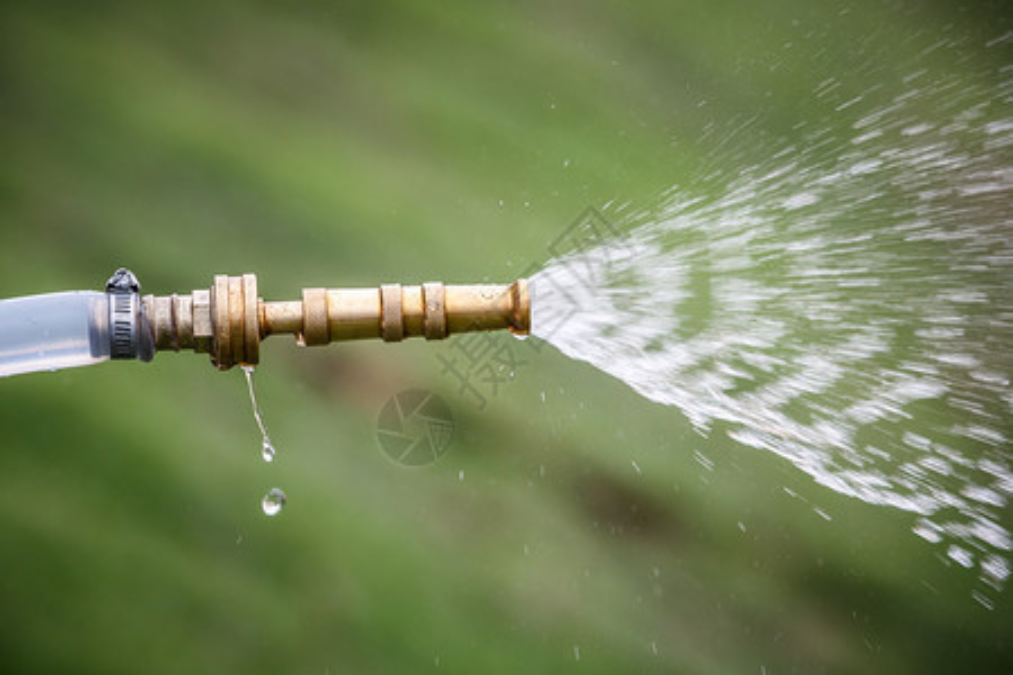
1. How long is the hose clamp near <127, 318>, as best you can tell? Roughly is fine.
about 3 centimeters
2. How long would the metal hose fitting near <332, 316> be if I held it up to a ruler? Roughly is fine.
about 15 centimeters
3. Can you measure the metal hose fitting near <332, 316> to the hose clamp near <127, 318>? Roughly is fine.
about 8 centimeters
